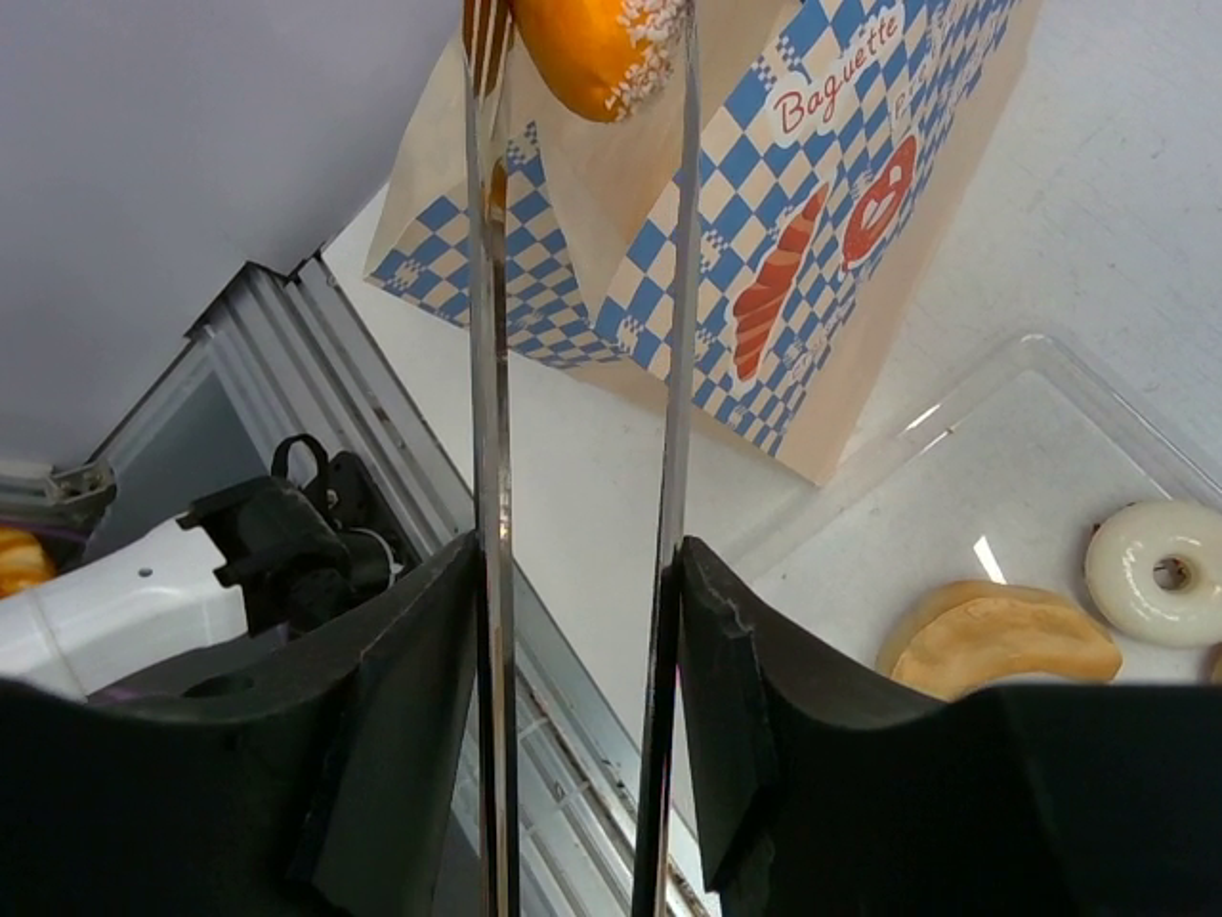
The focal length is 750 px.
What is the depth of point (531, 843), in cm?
48.9
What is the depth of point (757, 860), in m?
0.072
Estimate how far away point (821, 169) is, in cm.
25.5
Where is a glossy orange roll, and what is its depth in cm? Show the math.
Location: (592, 48)
Endpoints: (533, 62), (673, 62)
Size in the image = 673 - 533 = 140 px
Real size ≈ 2.9 cm
Distance = focal length × real size / size in the image = 750 × 2.9 / 140 = 15.5 cm
